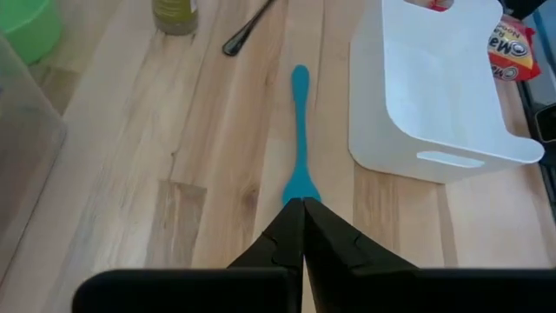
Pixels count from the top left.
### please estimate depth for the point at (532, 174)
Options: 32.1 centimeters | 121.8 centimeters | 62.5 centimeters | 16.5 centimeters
32.1 centimeters

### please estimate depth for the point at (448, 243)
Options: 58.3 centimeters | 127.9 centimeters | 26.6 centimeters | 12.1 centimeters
26.6 centimeters

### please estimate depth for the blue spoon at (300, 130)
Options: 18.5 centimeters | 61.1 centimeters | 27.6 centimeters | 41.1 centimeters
27.6 centimeters

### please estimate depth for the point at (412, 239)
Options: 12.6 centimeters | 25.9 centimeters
25.9 centimeters

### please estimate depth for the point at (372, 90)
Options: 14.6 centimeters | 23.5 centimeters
23.5 centimeters

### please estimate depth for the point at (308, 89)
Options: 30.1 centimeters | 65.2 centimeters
30.1 centimeters

